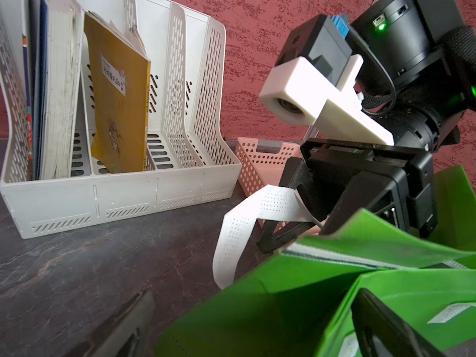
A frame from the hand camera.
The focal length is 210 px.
end effector to the basket seen at (x=135, y=195) axial: 21.7 cm
the basket seen at (x=135, y=195) lateral side relative to the gripper: left
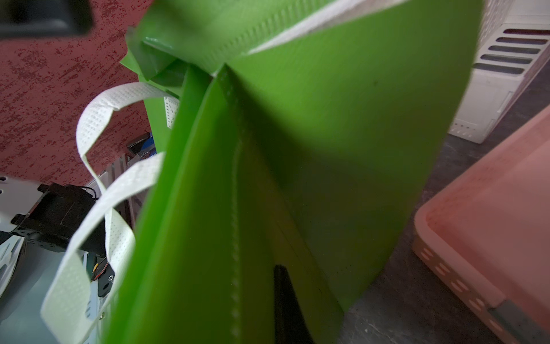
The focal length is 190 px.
end effector to the pink perforated basket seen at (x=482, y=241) axial: 8.8 cm
the white strip seen at (x=341, y=11) lateral side relative to the gripper: right
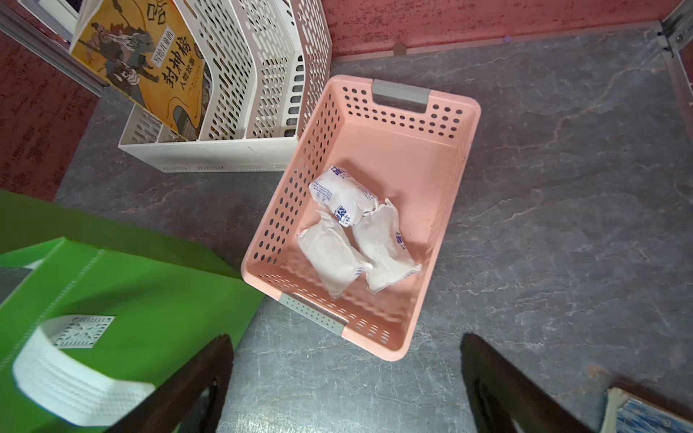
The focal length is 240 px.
end effector to the white ice pack seen at (x=338, y=193) axial: 25.2 cm
the white ice pack seen at (x=338, y=193) lateral side relative to the gripper: left
